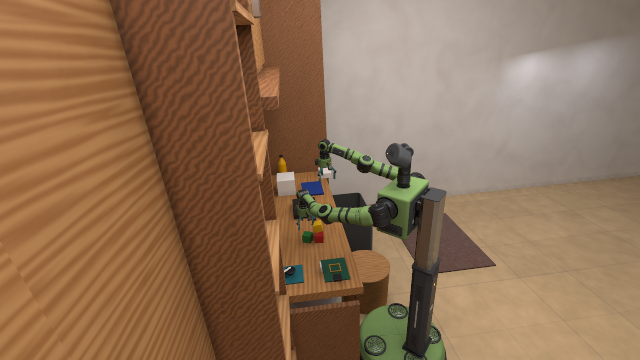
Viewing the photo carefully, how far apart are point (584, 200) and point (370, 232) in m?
3.102

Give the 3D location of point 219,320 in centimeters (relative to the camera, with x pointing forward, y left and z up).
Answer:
(93.6, 31.2, -43.6)

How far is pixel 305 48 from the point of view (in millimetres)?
2609

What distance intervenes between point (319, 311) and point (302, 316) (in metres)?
0.093

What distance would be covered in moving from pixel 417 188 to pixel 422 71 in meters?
2.333

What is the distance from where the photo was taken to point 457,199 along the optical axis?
396.2cm

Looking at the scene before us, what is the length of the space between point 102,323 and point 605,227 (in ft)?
14.437

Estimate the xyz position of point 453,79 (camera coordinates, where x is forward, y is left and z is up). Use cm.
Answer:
(342.8, -151.9, 114.3)

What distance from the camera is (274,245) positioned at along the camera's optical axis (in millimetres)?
1129

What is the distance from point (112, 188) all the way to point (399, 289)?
2.503 m

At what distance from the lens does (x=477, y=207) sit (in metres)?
3.753

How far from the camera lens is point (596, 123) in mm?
3880

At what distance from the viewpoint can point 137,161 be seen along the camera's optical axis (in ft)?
2.035

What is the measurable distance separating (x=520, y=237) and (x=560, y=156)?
5.486ft

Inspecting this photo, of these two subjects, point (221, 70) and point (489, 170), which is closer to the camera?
point (221, 70)

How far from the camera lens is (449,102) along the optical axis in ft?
11.592

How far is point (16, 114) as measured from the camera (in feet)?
1.162

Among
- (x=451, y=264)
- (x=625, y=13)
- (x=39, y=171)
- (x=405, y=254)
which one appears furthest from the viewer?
(x=625, y=13)

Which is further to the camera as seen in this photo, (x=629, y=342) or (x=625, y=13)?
(x=625, y=13)

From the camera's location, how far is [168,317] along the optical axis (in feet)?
2.262

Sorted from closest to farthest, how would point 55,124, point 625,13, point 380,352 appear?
1. point 55,124
2. point 380,352
3. point 625,13

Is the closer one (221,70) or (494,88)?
(221,70)

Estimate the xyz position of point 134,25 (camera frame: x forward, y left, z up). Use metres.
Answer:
(0.596, 0.367, 0.306)
